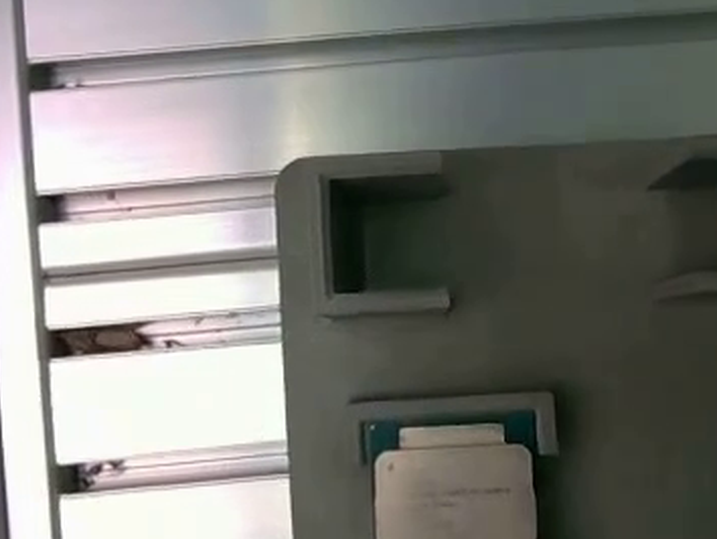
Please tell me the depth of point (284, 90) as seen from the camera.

0.245 metres

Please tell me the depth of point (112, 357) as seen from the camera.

0.244 metres

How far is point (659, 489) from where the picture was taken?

0.223 metres

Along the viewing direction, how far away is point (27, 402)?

0.246 metres

